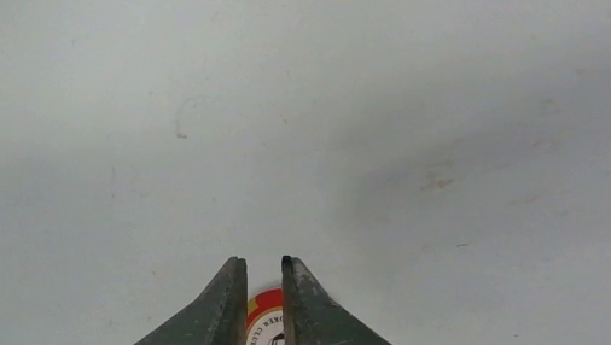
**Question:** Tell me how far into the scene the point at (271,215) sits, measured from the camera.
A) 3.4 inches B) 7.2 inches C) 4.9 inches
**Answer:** B

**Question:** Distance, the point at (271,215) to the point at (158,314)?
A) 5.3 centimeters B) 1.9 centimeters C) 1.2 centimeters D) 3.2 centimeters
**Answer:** A

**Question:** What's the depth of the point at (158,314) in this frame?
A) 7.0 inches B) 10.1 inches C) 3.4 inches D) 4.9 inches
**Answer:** A

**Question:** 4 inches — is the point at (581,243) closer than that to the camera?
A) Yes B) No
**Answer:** B

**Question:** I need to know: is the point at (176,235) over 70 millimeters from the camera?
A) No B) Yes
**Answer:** B

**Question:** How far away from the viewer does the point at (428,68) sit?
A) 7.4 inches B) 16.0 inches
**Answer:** A

